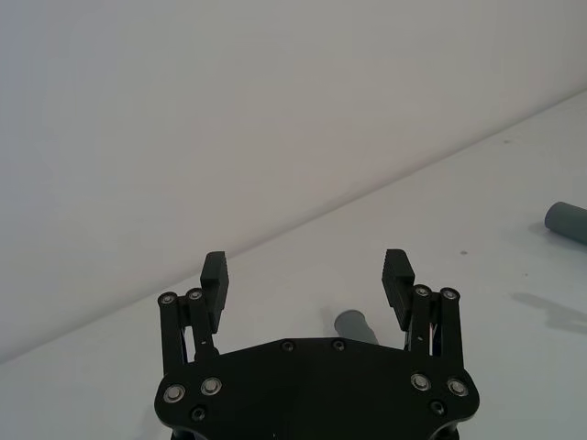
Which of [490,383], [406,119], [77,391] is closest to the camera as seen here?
[490,383]

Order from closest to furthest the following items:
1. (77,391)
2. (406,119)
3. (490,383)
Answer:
(490,383), (77,391), (406,119)

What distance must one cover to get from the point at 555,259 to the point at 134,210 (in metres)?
0.359

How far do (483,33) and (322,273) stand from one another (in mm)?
364

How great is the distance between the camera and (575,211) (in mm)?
298

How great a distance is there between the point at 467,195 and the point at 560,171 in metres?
0.127

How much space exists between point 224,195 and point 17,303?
8.06 inches

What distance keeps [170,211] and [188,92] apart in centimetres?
11.1

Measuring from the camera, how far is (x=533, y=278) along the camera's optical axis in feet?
0.896

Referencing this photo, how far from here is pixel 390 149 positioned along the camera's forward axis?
17.33 inches

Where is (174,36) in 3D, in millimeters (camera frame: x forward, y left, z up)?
(279, 92, 145)

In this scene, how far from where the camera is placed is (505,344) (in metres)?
0.227

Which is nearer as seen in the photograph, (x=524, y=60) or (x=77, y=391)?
(x=77, y=391)

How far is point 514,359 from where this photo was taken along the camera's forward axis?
0.712ft

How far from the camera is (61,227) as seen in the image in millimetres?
304

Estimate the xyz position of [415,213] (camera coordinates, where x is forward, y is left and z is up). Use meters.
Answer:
(0.362, -0.124, 0.008)

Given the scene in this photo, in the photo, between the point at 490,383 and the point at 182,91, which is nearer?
the point at 490,383

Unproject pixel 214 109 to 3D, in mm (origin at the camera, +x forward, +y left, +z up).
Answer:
(319, 69, 99)

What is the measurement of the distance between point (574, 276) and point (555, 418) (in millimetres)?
128

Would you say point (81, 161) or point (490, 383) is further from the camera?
point (81, 161)

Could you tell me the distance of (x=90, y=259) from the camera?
1.078 feet

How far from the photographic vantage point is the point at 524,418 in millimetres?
188

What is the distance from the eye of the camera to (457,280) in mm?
277
